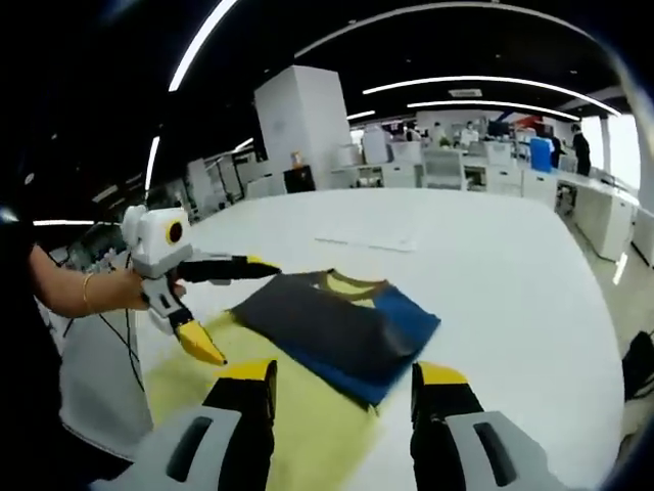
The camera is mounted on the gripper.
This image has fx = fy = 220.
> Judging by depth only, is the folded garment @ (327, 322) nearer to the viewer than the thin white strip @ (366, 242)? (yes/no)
yes
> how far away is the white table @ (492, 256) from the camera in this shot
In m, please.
around 0.365 m
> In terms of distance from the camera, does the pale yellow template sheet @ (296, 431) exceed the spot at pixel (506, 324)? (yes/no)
no
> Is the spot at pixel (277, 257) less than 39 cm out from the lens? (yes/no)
no
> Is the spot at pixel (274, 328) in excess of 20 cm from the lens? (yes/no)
yes
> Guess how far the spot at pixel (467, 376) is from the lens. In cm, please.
around 18.6 cm
